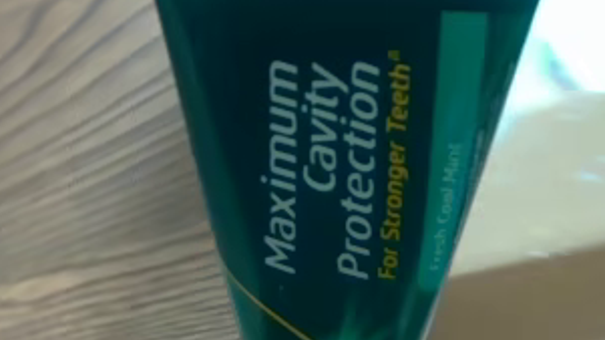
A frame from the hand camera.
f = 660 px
The range from the camera to the spot at pixel column 569, row 288 is 0.28 m.
Measured from the camera, the spot at pixel column 421, row 294 is 0.06 m away.
The distance from the spot at pixel column 585, row 107 to the spot at pixel column 159, row 109 is 0.20 m.
The distance of the spot at pixel column 569, row 288 from the spot at pixel column 421, row 294 is about 0.24 m.
The distance from the spot at pixel column 113, row 290 to the spot at pixel column 91, row 83 is 0.10 m.
The camera's distance to the spot at pixel column 113, row 290 comes out to 0.33 m.
